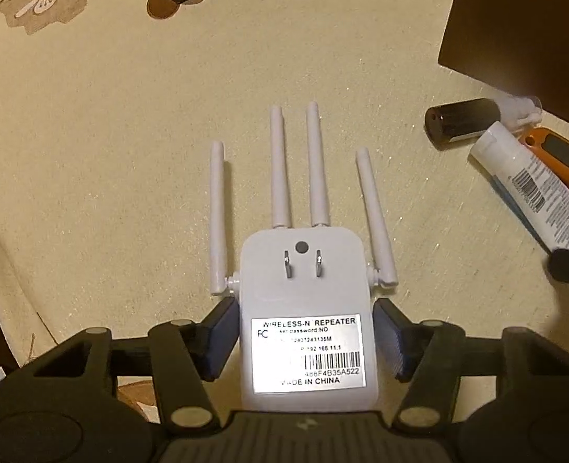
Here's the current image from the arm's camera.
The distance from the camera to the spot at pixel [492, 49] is 0.224 meters.
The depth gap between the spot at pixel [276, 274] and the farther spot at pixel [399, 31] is 0.143 meters.
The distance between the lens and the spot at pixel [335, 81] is 0.261 meters.
